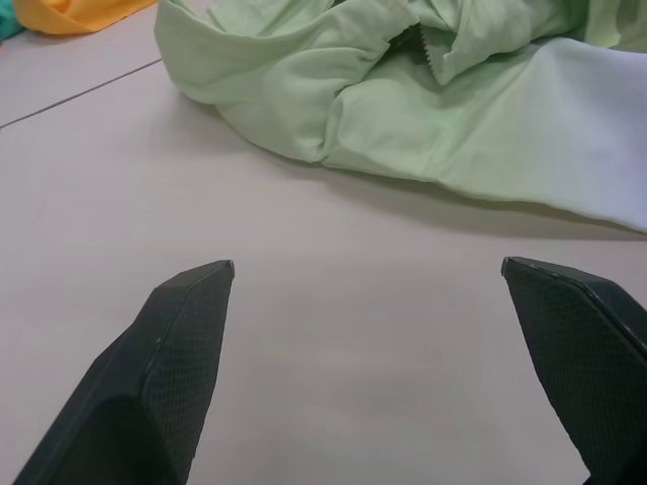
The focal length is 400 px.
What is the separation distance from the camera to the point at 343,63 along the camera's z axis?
215mm

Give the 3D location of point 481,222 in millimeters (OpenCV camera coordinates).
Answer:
(70, -9, 176)

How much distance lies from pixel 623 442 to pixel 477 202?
13.5cm

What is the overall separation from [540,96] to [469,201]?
0.069 m

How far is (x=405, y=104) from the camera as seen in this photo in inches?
8.06

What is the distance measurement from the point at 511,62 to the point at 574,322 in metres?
0.194

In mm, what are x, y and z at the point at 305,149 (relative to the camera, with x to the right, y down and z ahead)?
(-9, -50, 208)

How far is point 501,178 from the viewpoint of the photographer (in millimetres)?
167

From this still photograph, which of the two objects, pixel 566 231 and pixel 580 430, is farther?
pixel 566 231

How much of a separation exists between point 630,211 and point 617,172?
0.066ft

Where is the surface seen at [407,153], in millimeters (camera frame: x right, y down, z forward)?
(39, -42, 186)

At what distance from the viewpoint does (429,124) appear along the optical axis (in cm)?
19.6

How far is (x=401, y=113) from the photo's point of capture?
20.0 centimetres

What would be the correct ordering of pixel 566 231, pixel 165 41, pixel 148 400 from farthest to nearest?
pixel 165 41, pixel 566 231, pixel 148 400

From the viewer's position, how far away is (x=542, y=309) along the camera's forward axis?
0.083 m

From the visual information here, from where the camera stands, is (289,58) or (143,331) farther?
(289,58)

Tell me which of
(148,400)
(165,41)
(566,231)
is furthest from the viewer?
(165,41)

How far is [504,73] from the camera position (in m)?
0.215

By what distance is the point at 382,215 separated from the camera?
187mm

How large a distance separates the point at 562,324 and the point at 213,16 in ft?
0.803

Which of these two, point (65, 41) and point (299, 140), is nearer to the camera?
point (299, 140)

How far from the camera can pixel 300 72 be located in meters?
0.217

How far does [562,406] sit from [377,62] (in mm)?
204
